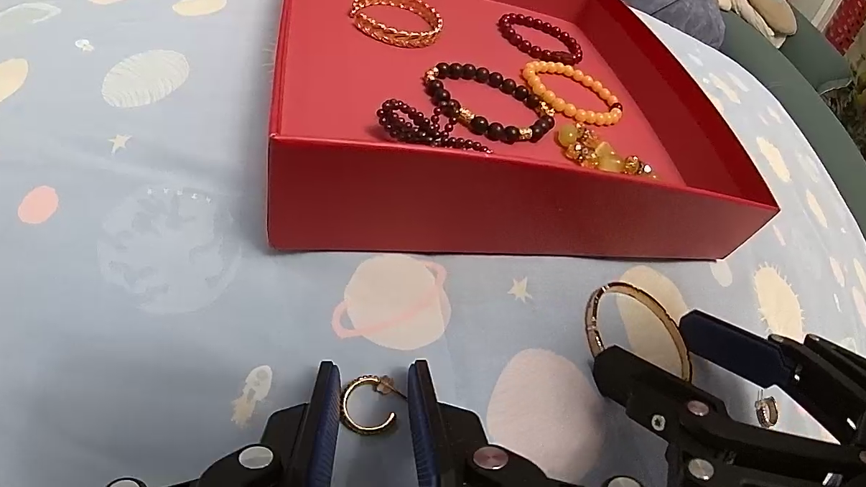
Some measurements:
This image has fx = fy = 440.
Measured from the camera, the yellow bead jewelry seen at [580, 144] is 21.3 cm away.
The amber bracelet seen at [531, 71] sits 23.3 cm from the camera.
